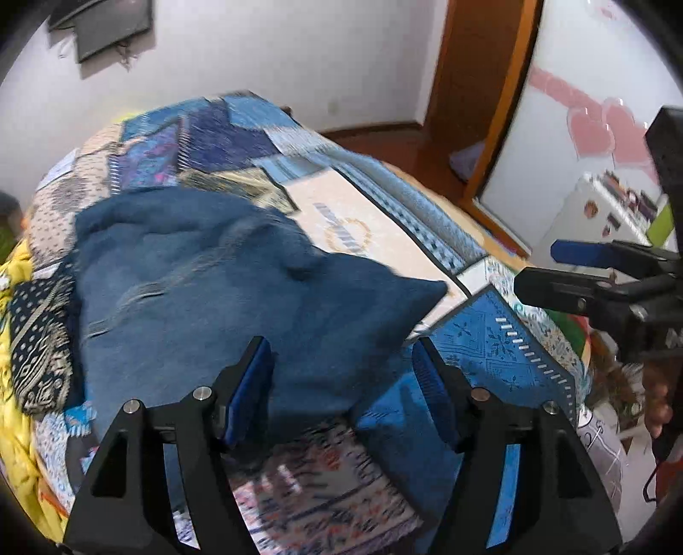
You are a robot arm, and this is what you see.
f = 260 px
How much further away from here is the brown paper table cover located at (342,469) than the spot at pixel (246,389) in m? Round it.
Not visible
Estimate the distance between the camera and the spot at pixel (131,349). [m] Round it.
0.12
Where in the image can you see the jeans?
(205,290)
